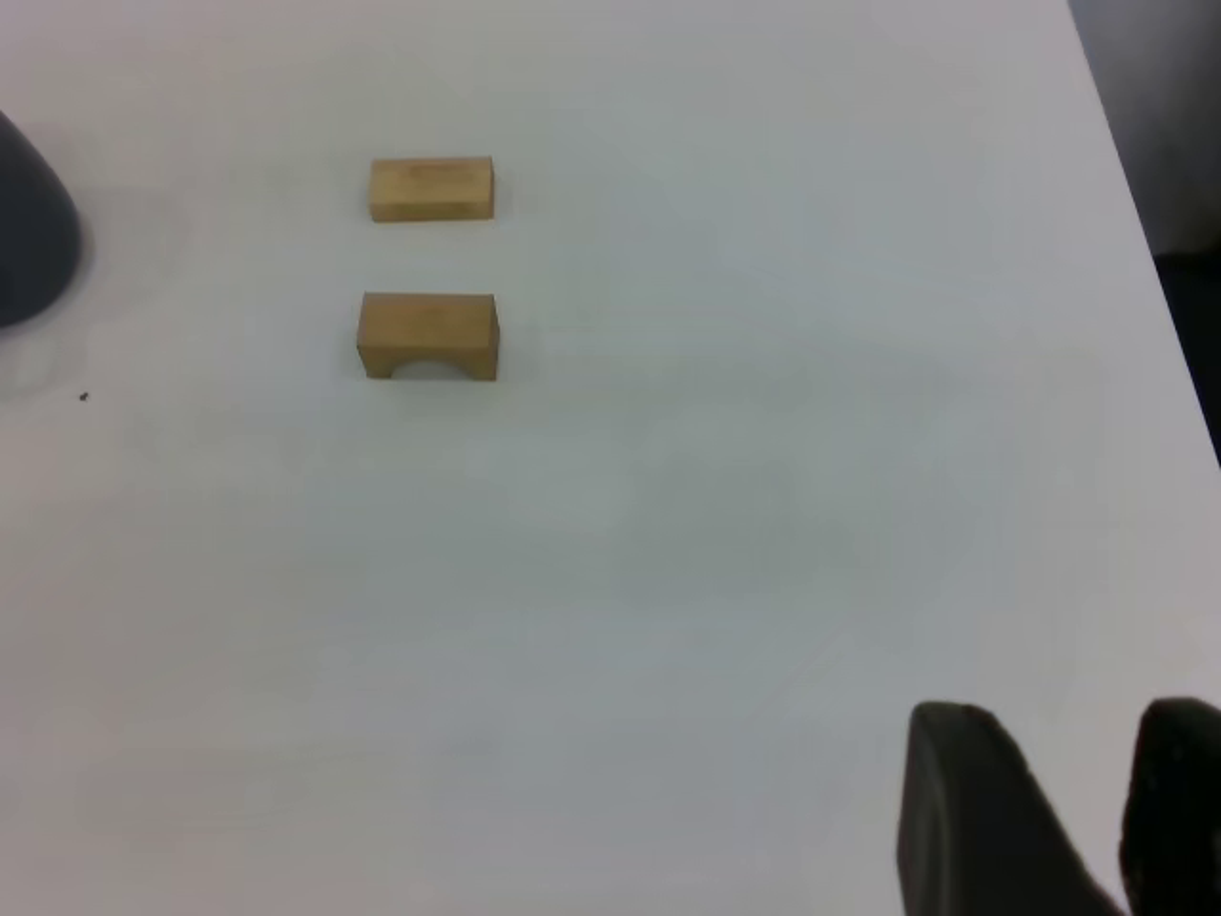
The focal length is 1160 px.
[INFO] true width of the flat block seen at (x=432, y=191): 32mm
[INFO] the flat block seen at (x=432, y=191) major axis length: 63mm
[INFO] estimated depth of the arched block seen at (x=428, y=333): 529mm
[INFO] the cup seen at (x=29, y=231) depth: 542mm
